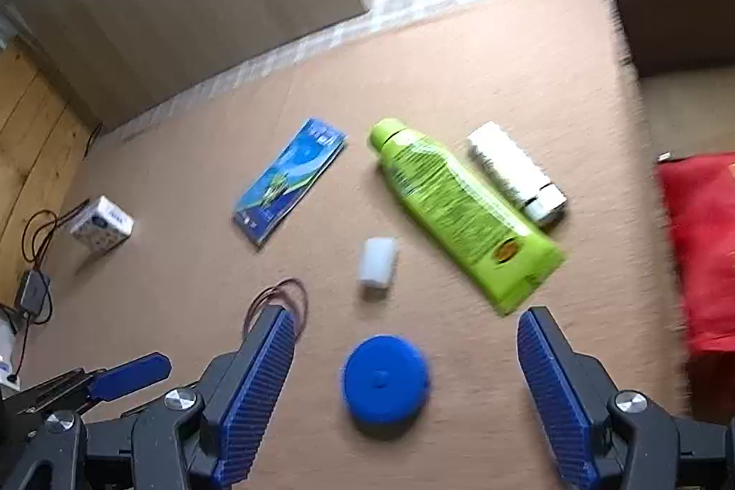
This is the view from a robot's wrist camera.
Q: Ranked by vertical place in the image, with rank 1 nearest the top edge, which of the blue round disc at pixel (386, 384) or the small white cap at pixel (379, 260) has the lower-numbered rank?
A: The small white cap
Q: Which way does the green tube at pixel (459, 209) slide in the picture if it's pulled away from the blue packet at pixel (290, 180), right or left?
A: Right
Q: The left gripper takes the white-and-silver tube at pixel (518, 173) and the right gripper takes the green tube at pixel (459, 209), both held across their width. Which gripper is opened further, right arm or left arm?
A: Right arm
Q: If the image were rotated 180 degrees, which side of the blue packet at pixel (290, 180) would the green tube at pixel (459, 209) be on, left or right?
A: Left
Q: Which of the white-and-silver tube at pixel (518, 173) or the green tube at pixel (459, 209) would leave more free room in a box after being packed?
A: The white-and-silver tube
